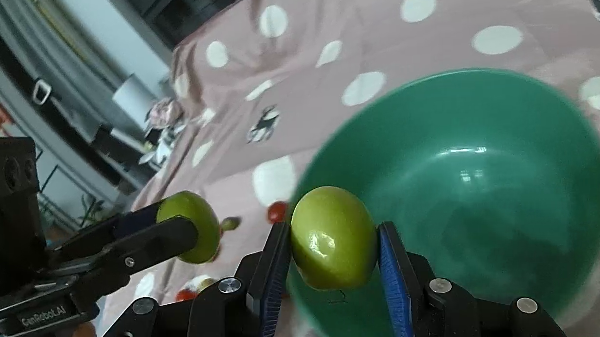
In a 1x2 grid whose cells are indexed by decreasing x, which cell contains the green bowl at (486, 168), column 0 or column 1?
column 0
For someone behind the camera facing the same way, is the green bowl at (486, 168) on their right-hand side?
yes
